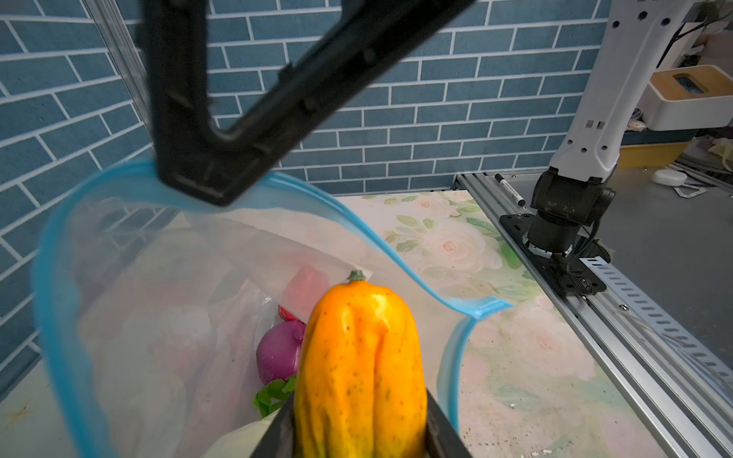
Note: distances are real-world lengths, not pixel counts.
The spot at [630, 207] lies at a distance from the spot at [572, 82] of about 290 mm.
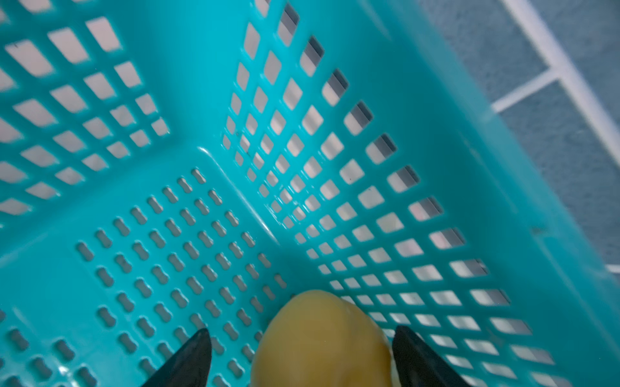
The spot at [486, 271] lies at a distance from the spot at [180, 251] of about 133 mm.
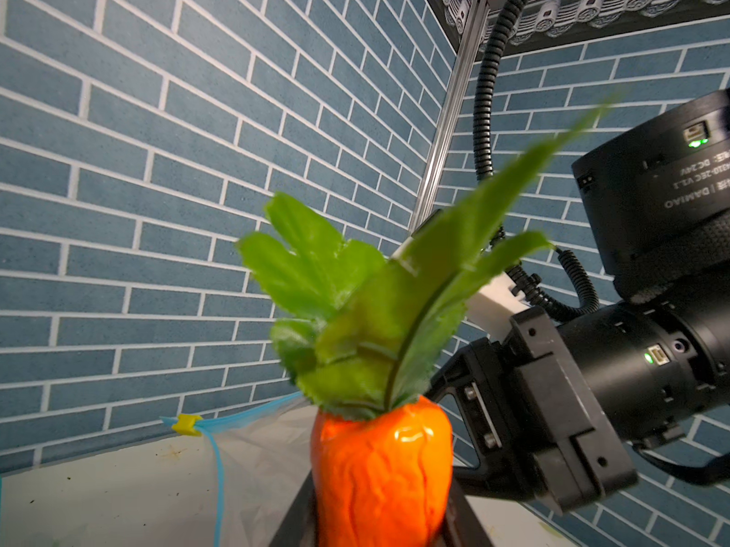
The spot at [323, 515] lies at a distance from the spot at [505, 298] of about 134 mm.
